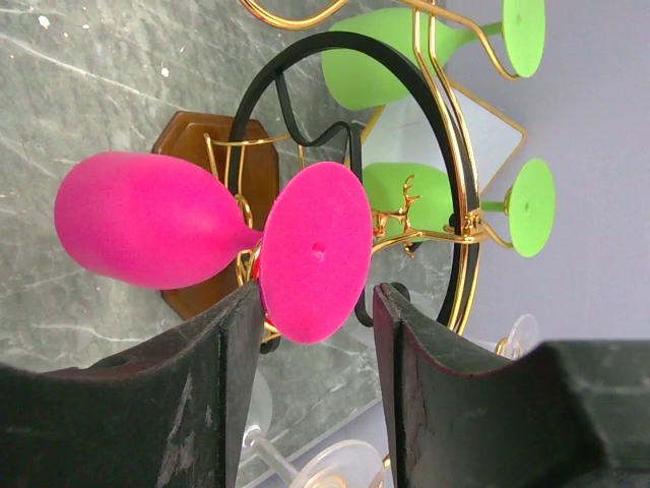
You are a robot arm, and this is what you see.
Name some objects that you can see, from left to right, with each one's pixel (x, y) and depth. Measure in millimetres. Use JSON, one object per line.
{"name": "green wine glass", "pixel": [354, 79], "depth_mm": 346}
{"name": "green wine glass", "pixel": [386, 185], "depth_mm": 373}
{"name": "clear wine glass", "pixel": [523, 337], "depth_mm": 333}
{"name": "green wine glass", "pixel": [529, 205], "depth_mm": 311}

